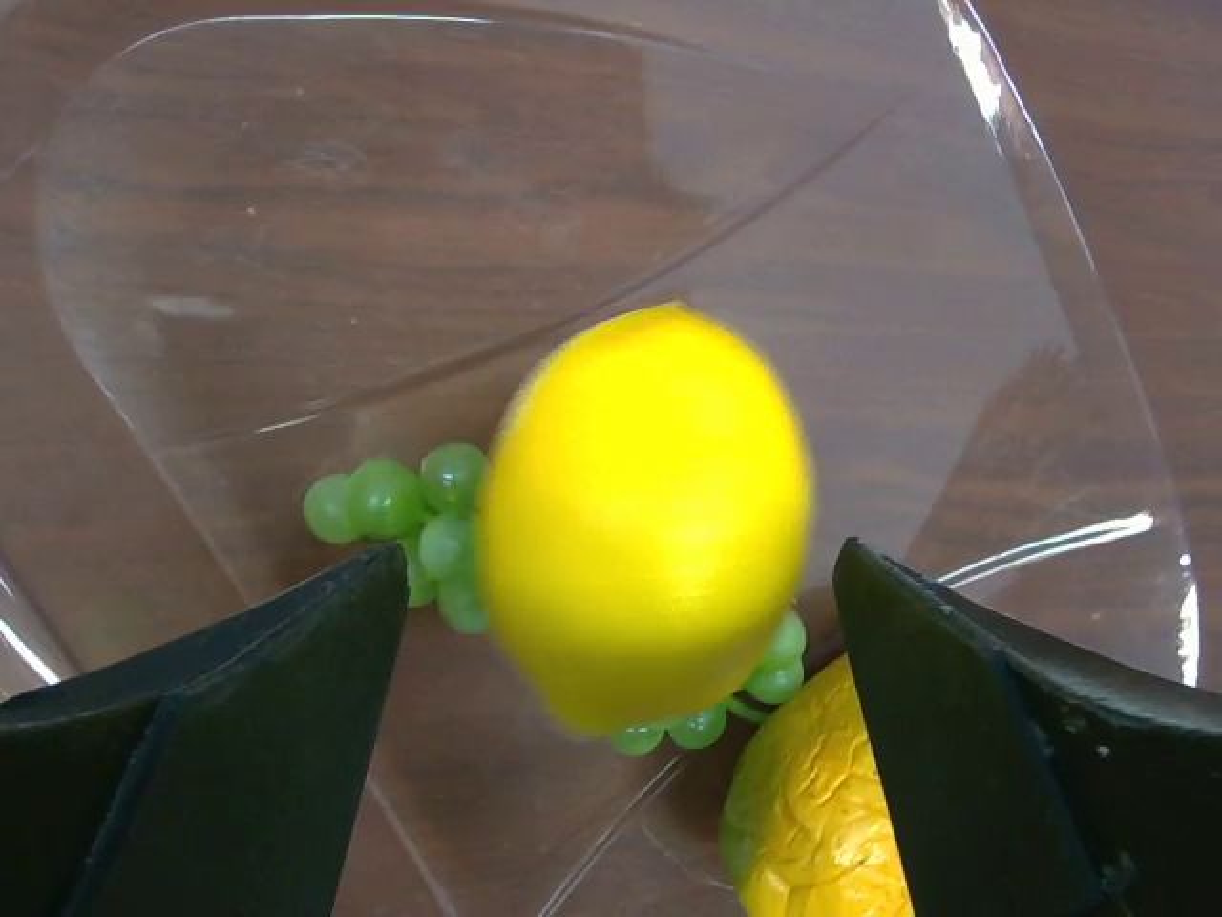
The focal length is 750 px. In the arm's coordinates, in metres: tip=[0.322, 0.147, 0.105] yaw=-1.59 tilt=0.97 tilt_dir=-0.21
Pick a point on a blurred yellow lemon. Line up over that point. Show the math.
Blurred yellow lemon: at (640, 507)
Where the gripper would land: (619, 560)
Gap right in the picture ~ 0.001 m
Gap up in the picture ~ 0.010 m
Picture right, in the arm's axes = (cos(yaw), sin(yaw)) = (cos(-1.59), sin(-1.59)) = (-0.019, -1.000)
Picture up, in the arm's axes = (-sin(yaw), cos(yaw)) = (1.000, -0.019)
Move = gap right * picture right + gap up * picture up = 0.001 * (-0.019, -1.000) + 0.010 * (1.000, -0.019) = (0.010, -0.001) m
Target = tip + move = (0.322, 0.147) + (0.010, -0.001) = (0.332, 0.146) m
Distance to move = sqrt(0.010**2 + (-0.001)**2) = 0.010 m
Lined up to begin with (within 0.02 m)? 0.010 < 0.02, so yes
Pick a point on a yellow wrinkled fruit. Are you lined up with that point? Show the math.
Yellow wrinkled fruit: at (820, 822)
Where the gripper would land: (619, 560)
Gap right in the picture ~ 0.060 m
Gap up in the picture ~ -0.069 m
Picture right, in the arm's axes = (cos(yaw), sin(yaw)) = (cos(-1.59), sin(-1.59)) = (-0.019, -1.000)
Picture up, in the arm's axes = (-sin(yaw), cos(yaw)) = (1.000, -0.019)
Move = gap right * picture right + gap up * picture up = 0.060 * (-0.019, -1.000) + (-0.069) * (1.000, -0.019) = (-0.070, -0.059) m
Target = tip + move = (0.322, 0.147) + (-0.070, -0.059) = (0.252, 0.088) m
Distance to move = sqrt((-0.070)**2 + (-0.059)**2) = 0.092 m
Lined up (within 0.02 m)? 0.092 >= 0.02, so no
